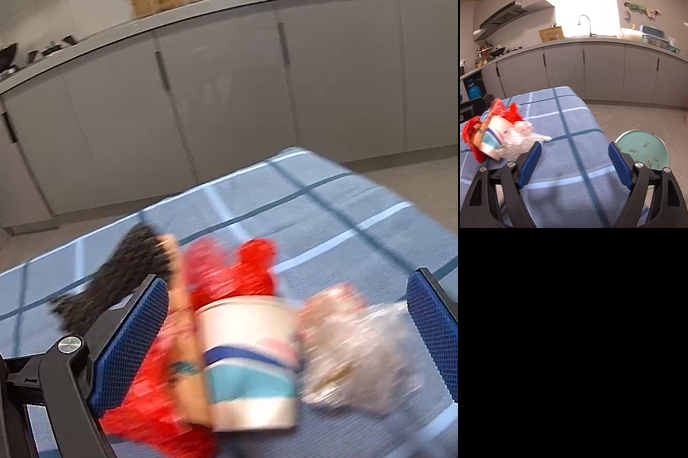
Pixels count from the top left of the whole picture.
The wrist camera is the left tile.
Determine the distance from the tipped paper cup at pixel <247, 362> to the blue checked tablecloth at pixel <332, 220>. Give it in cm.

21.7

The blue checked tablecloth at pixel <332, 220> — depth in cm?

36.2

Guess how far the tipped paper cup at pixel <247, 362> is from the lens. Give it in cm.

19.6

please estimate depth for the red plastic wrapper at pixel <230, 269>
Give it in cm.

25.6

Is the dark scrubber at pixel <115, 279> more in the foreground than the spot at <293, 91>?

Yes

